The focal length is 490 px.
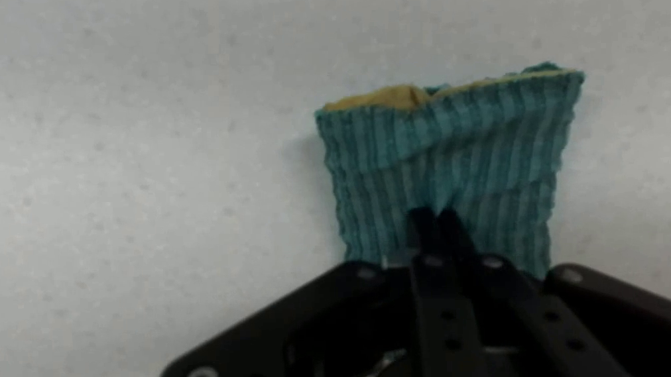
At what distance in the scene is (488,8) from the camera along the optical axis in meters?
0.16

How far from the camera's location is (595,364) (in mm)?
82

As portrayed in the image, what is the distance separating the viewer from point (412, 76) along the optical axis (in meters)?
0.17

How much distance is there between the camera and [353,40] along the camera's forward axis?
16.5cm

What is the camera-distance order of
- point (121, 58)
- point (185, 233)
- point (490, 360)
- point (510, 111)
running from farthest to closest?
point (185, 233) > point (121, 58) > point (510, 111) > point (490, 360)

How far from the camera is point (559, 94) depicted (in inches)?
5.82

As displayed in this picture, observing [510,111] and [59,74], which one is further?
[59,74]

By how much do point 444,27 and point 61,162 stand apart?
0.15 meters

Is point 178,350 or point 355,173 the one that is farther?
point 178,350

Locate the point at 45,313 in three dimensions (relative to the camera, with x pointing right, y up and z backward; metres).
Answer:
(-0.120, -0.052, -0.205)

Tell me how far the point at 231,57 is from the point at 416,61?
63 millimetres

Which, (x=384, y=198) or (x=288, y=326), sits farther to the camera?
(x=384, y=198)

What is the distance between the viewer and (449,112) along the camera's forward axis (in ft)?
0.48

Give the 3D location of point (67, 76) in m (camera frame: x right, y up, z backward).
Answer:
(-0.093, 0.039, -0.172)

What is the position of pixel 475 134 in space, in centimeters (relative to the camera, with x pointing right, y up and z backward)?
(4.4, 1.7, -15.1)

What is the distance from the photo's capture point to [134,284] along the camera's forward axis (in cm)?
20.0

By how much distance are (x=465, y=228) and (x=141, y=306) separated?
13.5 centimetres

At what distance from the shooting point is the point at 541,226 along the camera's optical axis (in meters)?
0.17

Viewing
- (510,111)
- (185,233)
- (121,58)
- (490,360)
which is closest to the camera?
(490,360)

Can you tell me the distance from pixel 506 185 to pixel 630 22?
0.230 ft

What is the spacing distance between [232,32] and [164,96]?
3.4cm

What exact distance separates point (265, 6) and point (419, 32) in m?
0.05

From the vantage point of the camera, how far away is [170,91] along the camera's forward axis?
17.3 cm
